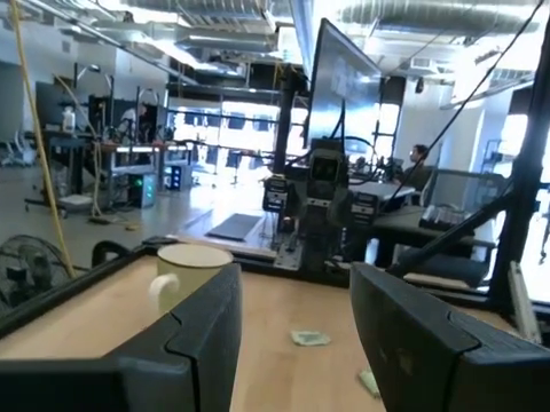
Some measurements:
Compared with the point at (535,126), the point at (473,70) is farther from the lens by 416.7 cm.
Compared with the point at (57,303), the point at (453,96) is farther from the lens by 440.4 cm.
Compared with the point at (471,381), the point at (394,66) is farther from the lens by 486.7 cm.
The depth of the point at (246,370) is 44.2 cm.
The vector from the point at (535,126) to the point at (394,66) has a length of 468.3 cm.
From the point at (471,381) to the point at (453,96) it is 557.9 cm.
